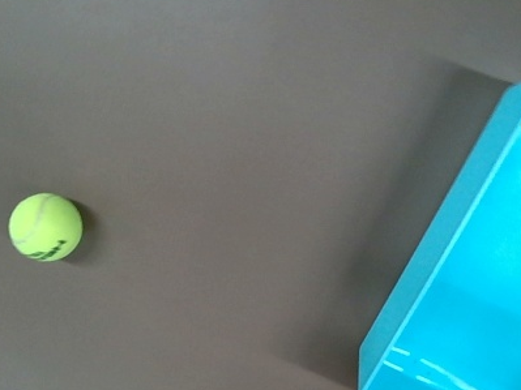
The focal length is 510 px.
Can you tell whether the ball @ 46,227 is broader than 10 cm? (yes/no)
no
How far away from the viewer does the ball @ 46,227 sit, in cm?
Roughly 46.5 cm from the viewpoint.
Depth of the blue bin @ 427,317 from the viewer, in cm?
That's 51.4 cm.
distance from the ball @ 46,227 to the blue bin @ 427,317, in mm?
~382 mm
